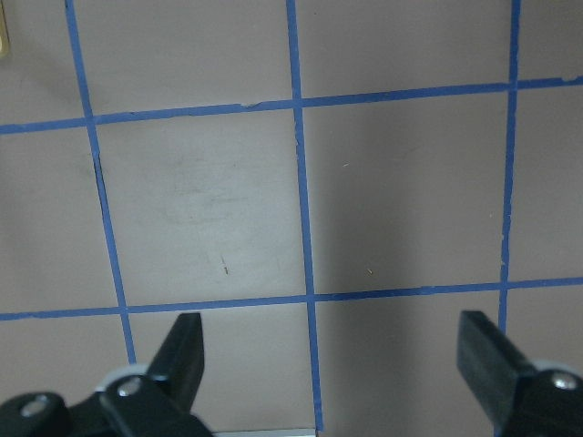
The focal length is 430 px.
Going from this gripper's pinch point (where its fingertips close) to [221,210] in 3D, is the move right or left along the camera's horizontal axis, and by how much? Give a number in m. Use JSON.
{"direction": "left", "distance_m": 0.103}

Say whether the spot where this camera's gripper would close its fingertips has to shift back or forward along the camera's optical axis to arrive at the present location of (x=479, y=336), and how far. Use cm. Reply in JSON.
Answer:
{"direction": "back", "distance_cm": 3.3}

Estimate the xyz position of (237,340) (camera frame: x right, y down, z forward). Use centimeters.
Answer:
(-7.9, 15.9, 54.7)

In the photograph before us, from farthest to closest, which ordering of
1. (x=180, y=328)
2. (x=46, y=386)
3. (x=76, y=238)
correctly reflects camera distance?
(x=46, y=386)
(x=76, y=238)
(x=180, y=328)

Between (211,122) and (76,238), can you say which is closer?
(211,122)

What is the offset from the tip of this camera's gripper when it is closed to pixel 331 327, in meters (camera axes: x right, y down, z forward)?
(0.029, 0.102, 0.382)

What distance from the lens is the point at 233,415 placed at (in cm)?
57.4

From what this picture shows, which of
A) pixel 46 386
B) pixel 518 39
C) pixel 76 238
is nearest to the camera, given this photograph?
pixel 518 39

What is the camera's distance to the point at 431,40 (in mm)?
459

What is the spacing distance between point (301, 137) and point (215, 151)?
10.1cm

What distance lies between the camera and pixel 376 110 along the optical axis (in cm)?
47.7

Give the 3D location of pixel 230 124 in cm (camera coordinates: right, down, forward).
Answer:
(-7.7, -10.5, 48.3)

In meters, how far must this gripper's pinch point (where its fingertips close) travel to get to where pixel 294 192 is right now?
0.348

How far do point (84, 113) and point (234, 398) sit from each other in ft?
1.317

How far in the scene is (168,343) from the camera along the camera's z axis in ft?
0.398

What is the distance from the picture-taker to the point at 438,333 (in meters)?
0.542

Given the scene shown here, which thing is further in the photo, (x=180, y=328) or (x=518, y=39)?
(x=518, y=39)

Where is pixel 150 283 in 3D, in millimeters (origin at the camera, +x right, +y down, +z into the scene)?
(-184, 83, 530)

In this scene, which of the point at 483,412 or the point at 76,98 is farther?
the point at 483,412

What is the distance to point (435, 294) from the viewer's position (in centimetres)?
52.9

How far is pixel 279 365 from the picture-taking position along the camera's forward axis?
1.820ft

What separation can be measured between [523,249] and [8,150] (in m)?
0.620

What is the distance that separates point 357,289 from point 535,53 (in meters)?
0.332

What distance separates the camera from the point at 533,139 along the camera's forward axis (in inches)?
19.02

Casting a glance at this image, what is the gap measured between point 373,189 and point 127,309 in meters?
0.342

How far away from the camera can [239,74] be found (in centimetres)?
47.0

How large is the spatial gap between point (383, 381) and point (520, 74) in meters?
0.406
